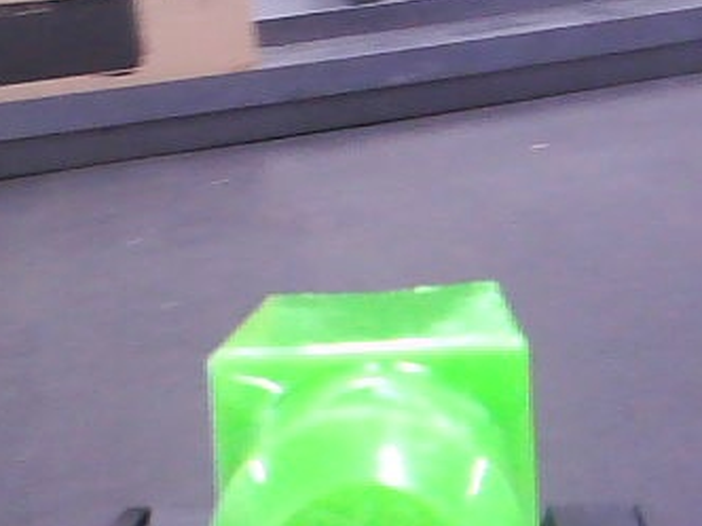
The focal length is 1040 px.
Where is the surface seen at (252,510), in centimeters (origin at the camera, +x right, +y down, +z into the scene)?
(-0.9, 2.3, 9.5)

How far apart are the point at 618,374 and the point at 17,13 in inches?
25.73

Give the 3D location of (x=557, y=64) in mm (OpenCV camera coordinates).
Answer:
(221, -213, 1117)

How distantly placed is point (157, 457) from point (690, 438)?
1.094 ft

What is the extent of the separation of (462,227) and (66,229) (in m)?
0.355

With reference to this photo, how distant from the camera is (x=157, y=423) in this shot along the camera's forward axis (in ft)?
2.265

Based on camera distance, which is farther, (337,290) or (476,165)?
(476,165)

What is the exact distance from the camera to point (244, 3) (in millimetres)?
1028

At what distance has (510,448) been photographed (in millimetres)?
103

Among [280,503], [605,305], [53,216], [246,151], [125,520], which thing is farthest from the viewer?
[246,151]

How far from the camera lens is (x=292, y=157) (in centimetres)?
104.8

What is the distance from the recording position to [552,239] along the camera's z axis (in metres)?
0.869

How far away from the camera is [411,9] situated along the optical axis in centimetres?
128.7

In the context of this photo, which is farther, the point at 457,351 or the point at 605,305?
the point at 605,305

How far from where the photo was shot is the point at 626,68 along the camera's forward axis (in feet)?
3.745

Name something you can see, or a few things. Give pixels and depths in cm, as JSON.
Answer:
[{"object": "green block", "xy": [371, 455], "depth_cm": 9.5}]

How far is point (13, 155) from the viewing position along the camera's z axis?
1.034 m

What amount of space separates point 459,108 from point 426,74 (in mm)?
57
